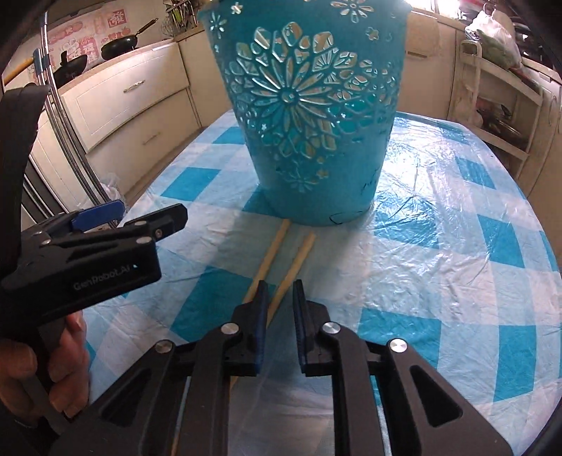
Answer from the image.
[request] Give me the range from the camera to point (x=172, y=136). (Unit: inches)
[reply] 44.2in.
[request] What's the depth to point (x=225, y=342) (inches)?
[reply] 2.8in.
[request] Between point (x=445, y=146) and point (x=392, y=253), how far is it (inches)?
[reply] 8.8in.
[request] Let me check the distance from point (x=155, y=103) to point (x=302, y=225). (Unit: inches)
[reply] 49.1in.
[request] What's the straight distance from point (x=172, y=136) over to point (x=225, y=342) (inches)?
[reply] 55.1in.
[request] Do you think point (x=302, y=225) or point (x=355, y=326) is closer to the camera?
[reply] Point (x=355, y=326).
